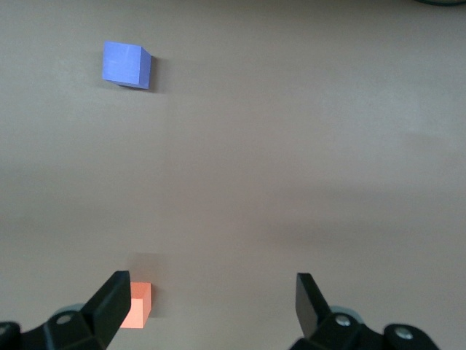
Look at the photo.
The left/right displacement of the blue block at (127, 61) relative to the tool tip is 16.1 centimeters left.
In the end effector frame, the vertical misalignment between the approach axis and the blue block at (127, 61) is 21.0 centimeters up.
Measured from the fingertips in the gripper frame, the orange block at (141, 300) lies 16.4 centimeters left, 21.9 centimeters down and 34.9 centimeters forward.
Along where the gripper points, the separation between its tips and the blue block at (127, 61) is 31.8 centimeters.
